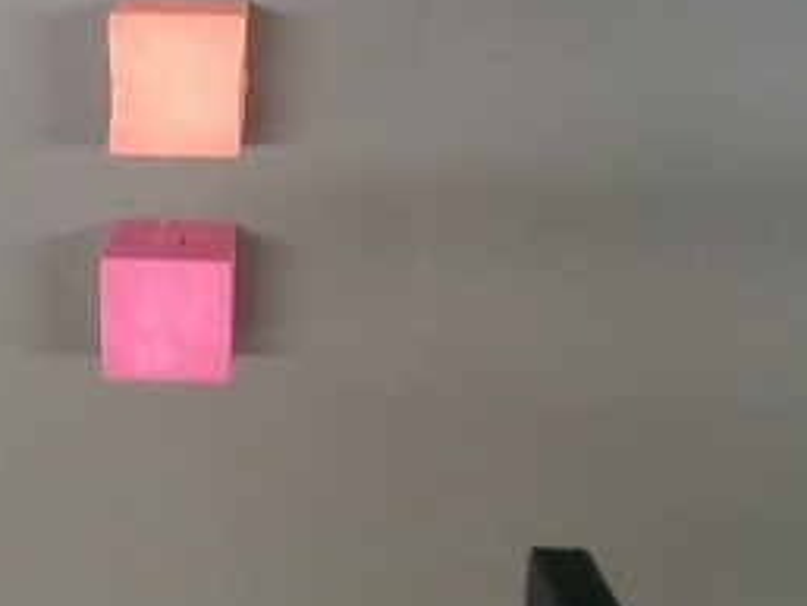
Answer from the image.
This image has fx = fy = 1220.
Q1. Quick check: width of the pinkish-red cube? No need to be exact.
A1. 6 cm

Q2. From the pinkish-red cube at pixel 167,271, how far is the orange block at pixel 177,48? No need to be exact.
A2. 10 cm

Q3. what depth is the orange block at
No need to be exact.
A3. 53 cm

